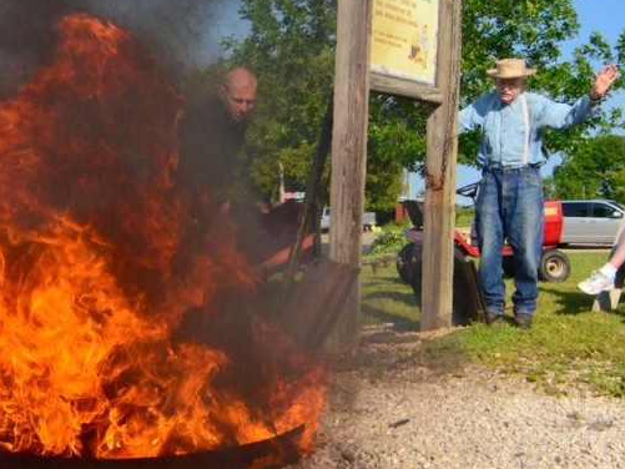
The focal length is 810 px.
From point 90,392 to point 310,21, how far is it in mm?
7920

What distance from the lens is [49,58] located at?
4.39 meters

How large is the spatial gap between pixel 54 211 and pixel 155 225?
0.51 m

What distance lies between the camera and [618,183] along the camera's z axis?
3818 centimetres

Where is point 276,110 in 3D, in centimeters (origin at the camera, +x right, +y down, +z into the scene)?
(-53, -181, 1162)

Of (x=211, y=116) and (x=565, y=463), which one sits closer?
(x=565, y=463)

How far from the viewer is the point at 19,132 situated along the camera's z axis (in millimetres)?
3734

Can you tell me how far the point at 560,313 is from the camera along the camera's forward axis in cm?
756

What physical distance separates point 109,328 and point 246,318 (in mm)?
961

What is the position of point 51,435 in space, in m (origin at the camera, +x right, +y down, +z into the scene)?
(-1.05, 0.80, 3.22)

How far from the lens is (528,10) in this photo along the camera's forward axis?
61.1ft

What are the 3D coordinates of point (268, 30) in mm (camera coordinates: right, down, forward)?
(-519, -2415, 9399)

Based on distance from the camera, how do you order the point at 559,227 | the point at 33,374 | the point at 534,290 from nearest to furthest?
1. the point at 33,374
2. the point at 534,290
3. the point at 559,227

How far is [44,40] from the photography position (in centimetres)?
457

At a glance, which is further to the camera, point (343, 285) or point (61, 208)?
point (343, 285)

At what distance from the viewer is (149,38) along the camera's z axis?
5327 mm

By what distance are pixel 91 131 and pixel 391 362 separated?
2620mm

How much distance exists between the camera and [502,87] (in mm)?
6693

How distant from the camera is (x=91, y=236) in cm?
354

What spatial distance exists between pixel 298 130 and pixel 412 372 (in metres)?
8.27

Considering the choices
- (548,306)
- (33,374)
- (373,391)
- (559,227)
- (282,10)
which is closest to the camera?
(33,374)

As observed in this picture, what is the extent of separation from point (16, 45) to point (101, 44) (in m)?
0.58

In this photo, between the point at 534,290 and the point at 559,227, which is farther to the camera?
the point at 559,227
